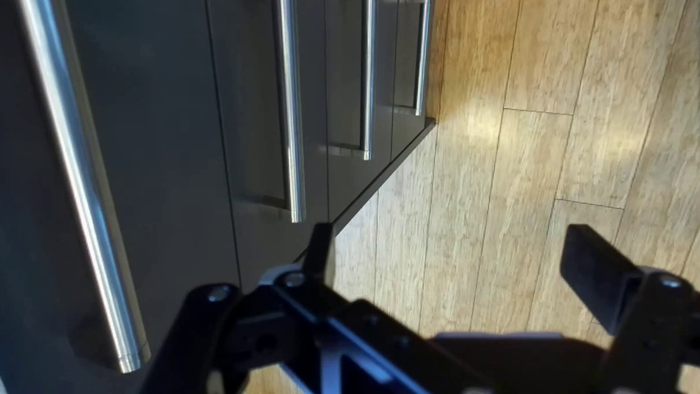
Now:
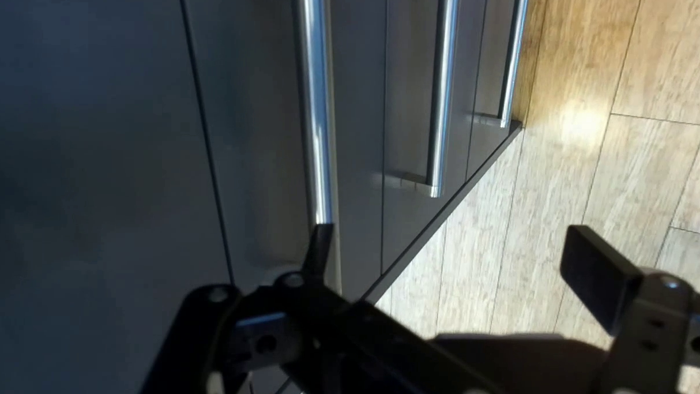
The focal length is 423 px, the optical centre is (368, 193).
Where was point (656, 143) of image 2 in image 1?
[539, 131]
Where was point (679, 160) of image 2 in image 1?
[556, 144]
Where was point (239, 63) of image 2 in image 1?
[235, 47]
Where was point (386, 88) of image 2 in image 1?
[327, 75]
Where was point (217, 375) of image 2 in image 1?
on the gripper
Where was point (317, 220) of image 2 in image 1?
[289, 157]
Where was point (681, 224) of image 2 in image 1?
[562, 195]
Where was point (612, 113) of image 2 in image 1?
[504, 108]
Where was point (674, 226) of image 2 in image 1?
[558, 198]
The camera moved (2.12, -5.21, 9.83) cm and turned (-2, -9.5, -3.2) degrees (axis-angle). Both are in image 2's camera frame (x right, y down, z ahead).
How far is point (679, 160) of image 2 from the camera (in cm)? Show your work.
In image 1: (556, 144)
Lens distortion: small
Corrected for the turn = (556, 144) rotated by (2, 9.5, 3.2) degrees = (652, 137)
Parallax in x = 652 - 679 = -27 px
Pixels from centre = 652 - 368 = 284 px
Depth = (focal length · move right - pixels from centre · move ahead) / parallax = (423 · 2.12 - 284 · 9.83) / (-27) = (896.76 - 2791.72) / (-27) = -1894.96 / (-27) = 70.2 cm
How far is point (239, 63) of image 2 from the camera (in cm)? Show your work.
In image 1: (235, 47)
Lens distortion: small
Corrected for the turn = (235, 47) rotated by (2, 9.5, 3.2) degrees = (316, 31)
Parallax in x = 316 - 239 = 77 px
Pixels from centre = 316 - 368 = -52 px
Depth = (focal length · move right - pixels from centre · move ahead) / parallax = (423 · 2.12 - (-52) · 9.83) / 77 = (896.76 - (-511.16)) / 77 = 1407.92 / 77 = 18.3 cm
